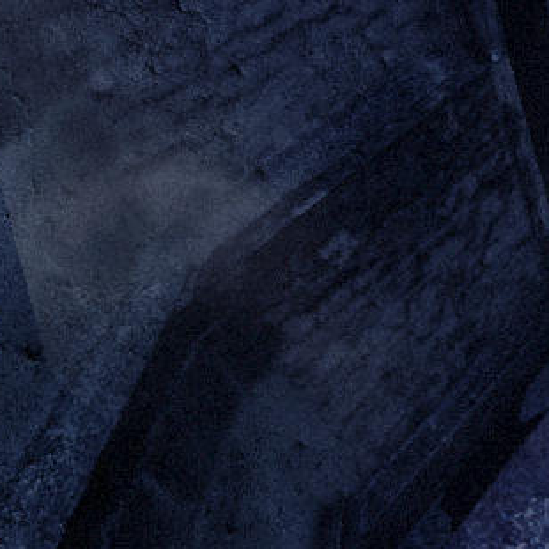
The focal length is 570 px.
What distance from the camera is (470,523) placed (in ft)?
12.3

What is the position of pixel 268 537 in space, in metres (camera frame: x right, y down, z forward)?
(0.00, 1.29, 3.04)

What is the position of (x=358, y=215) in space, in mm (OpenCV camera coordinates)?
(472, -332, 3059)

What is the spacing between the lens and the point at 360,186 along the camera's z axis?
9.87 ft

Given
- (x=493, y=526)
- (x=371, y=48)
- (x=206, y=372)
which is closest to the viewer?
(x=206, y=372)

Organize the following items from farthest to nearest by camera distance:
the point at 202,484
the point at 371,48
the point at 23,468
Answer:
the point at 371,48
the point at 202,484
the point at 23,468

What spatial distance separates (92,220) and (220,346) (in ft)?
2.74

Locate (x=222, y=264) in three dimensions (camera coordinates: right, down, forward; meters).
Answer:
(-0.22, -0.06, 2.80)

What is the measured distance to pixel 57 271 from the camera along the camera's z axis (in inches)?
91.8

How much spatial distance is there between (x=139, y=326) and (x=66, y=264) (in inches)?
14.5

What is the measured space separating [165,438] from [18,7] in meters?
1.77

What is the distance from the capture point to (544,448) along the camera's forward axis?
12.5ft

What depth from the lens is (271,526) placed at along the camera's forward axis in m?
3.08

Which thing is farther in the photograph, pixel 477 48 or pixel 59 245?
pixel 477 48

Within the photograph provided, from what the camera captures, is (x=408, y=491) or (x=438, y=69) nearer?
(x=438, y=69)

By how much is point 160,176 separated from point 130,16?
0.70 meters

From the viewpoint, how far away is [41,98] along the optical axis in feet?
7.92

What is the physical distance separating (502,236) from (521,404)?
1.32 metres

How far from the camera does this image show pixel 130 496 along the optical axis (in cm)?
229

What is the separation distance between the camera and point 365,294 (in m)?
3.26

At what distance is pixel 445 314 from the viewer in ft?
12.0

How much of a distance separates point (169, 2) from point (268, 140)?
2.59ft

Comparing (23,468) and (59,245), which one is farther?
(59,245)
